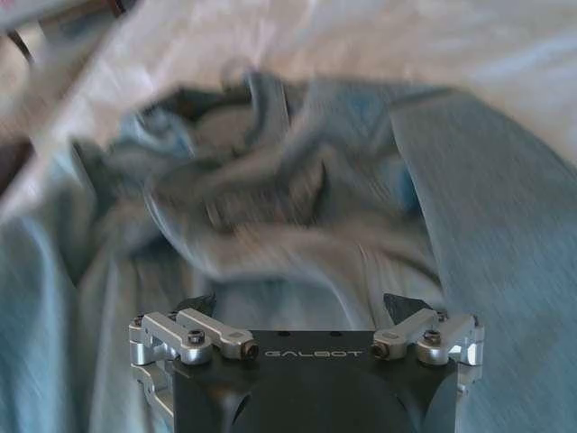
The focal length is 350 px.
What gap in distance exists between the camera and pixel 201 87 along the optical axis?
0.588 m

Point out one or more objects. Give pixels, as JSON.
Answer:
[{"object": "jacket", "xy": [270, 180]}]
